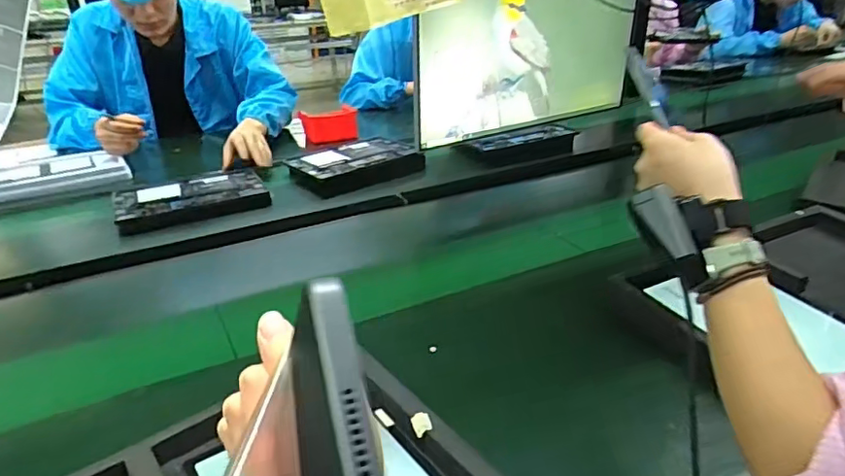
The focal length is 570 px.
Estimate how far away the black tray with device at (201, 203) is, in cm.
107.9
